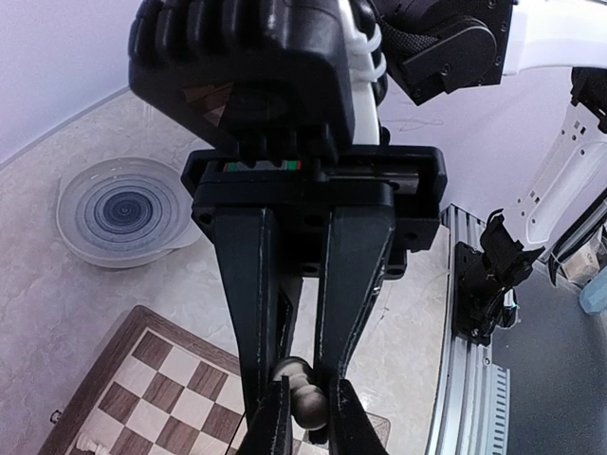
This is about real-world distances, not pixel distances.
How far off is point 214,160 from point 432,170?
3.18 inches

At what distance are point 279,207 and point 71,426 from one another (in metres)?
0.278

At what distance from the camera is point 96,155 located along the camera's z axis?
17.85 inches

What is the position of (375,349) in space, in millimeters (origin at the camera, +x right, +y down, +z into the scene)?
(85, 147, 382)

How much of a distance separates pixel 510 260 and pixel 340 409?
0.415 meters

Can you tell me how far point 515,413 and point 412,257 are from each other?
29.5 cm

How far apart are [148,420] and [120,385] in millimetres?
41

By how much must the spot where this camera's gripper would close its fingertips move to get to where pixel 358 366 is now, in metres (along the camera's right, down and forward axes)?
(0.061, 0.109, 0.267)

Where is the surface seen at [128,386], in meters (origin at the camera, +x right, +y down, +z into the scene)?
(-0.158, 0.142, 0.248)

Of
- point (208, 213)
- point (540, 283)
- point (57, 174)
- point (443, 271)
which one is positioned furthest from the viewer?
point (540, 283)

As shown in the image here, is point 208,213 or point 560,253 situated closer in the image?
point 208,213

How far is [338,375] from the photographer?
0.303 ft

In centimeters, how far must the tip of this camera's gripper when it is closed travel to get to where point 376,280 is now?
4.1

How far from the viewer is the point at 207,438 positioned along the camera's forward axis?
242mm

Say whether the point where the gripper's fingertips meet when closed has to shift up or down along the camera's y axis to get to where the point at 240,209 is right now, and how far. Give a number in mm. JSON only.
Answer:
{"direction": "up", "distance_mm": 57}

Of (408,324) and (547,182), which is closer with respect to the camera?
(547,182)

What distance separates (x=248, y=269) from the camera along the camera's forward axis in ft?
0.342

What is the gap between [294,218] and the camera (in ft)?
0.378

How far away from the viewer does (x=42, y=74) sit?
1.305 feet

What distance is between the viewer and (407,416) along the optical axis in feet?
1.086

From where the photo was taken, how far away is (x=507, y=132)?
526mm

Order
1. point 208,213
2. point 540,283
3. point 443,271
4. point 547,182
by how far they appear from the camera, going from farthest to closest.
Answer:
1. point 540,283
2. point 443,271
3. point 547,182
4. point 208,213

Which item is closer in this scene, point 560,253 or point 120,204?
point 120,204

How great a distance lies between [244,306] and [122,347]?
0.245 meters

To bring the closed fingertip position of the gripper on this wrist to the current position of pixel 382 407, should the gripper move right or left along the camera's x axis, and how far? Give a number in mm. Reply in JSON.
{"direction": "right", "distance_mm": 86}

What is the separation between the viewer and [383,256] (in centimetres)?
10.1

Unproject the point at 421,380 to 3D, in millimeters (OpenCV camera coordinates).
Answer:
(144, 189, 368)
